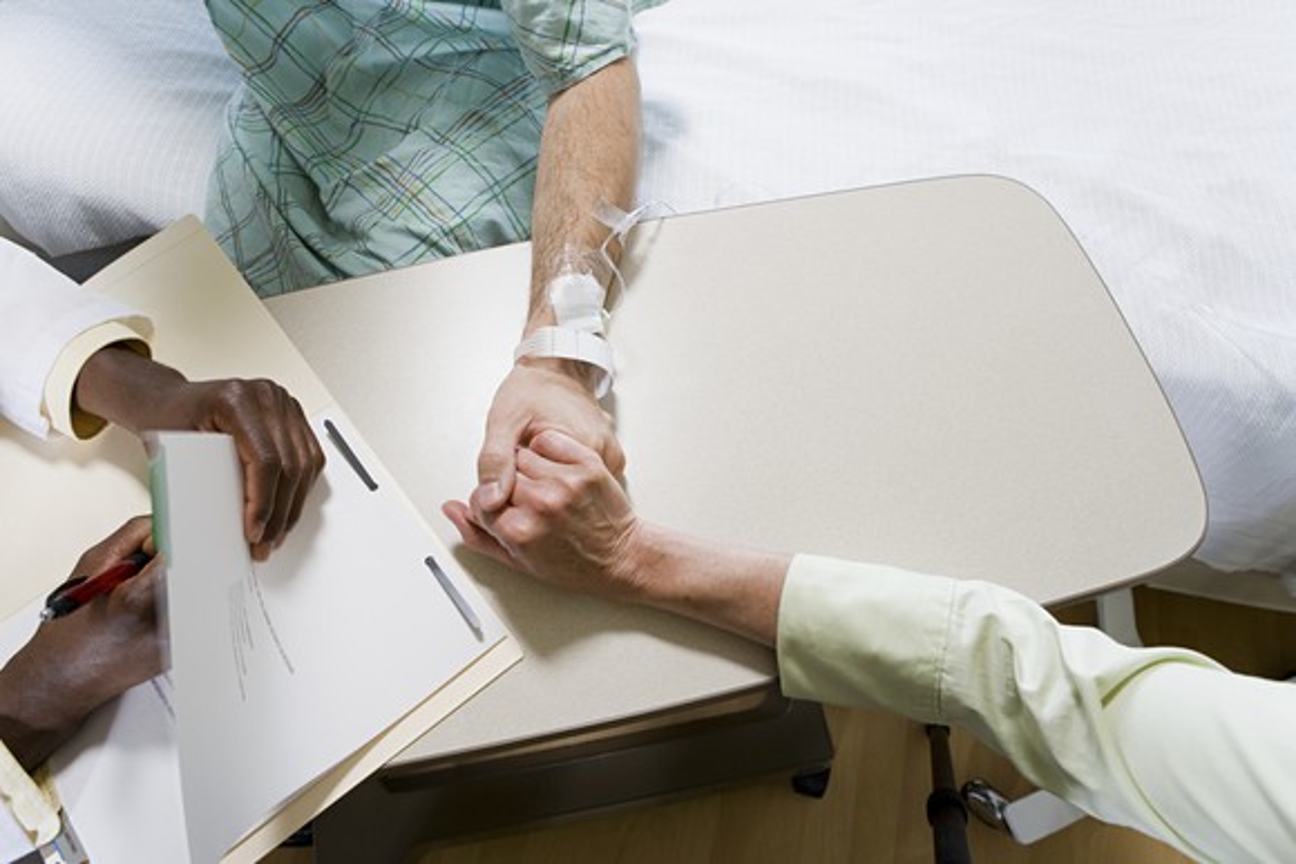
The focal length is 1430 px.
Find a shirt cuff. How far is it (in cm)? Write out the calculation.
Pixel: (863, 635)
Opposite edges: (780, 608), (944, 664)
Span in pixels = √((944 − 780)² + (664 − 608)²) = 173 px
True span ≈ 11.5 cm
Depth = focal length × true span ÷ span in pixels = 1430 × 11.5 ÷ 173 = 95.1 cm
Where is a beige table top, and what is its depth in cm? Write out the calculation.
Pixel: (792, 418)
Opposite edges: (376, 445), (1154, 391)
Span in pixels = √((1154 − 376)² + (445 − 391)²) = 780 px
True span ≈ 56.9 cm
Depth = focal length × true span ÷ span in pixels = 1430 × 56.9 ÷ 780 = 104.3 cm
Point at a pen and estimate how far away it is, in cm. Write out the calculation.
Pixel: (90, 588)
Opposite edges: (41, 615), (148, 557)
Span in pixels = √((148 − 41)² + (615 − 557)²) = 122 px
True span ≈ 7.9 cm
Depth = focal length × true span ÷ span in pixels = 1430 × 7.9 ÷ 122 = 92.6 cm
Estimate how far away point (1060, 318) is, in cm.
108.0
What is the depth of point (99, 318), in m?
1.042
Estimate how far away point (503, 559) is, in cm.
97.6
